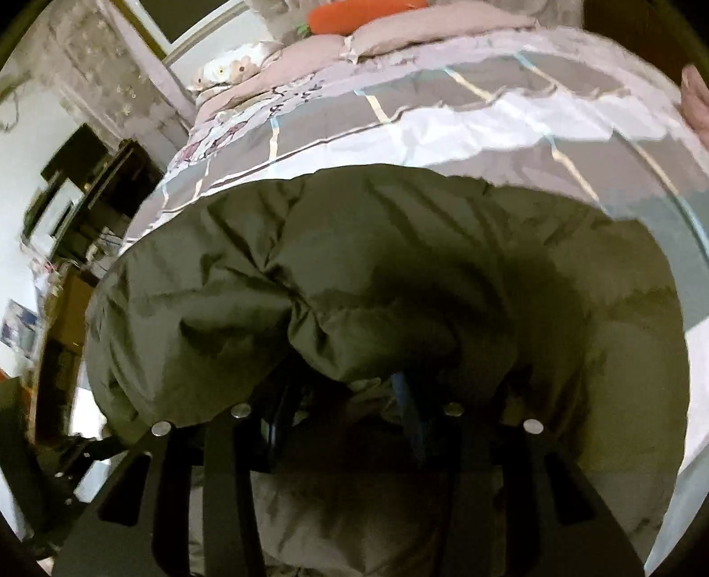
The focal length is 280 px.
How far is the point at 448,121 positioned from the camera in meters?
0.371

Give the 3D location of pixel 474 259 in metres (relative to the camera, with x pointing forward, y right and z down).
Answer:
(0.141, 0.066, -0.016)

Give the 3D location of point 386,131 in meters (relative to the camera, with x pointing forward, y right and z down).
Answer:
(0.403, 0.054, -0.260)

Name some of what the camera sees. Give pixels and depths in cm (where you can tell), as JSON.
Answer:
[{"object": "bed cover", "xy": [443, 125], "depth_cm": 37.0}, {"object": "orange carrot-shaped cushion", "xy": [366, 13]}]

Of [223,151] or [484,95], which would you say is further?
[223,151]

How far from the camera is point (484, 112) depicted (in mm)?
357

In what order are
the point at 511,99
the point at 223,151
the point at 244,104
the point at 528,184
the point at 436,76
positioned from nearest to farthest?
the point at 528,184 < the point at 511,99 < the point at 436,76 < the point at 223,151 < the point at 244,104

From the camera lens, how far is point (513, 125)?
32.4 centimetres

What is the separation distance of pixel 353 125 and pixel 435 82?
224 mm

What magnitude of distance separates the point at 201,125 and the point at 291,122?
1.968 ft

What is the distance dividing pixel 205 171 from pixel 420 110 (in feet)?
1.728

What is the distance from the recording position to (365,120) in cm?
43.9

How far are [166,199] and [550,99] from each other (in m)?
0.944

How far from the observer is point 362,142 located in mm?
406

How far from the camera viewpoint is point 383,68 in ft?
1.872

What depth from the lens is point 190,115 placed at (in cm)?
108.5

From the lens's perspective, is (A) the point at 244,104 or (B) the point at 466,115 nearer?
(B) the point at 466,115

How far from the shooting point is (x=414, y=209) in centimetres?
15.4
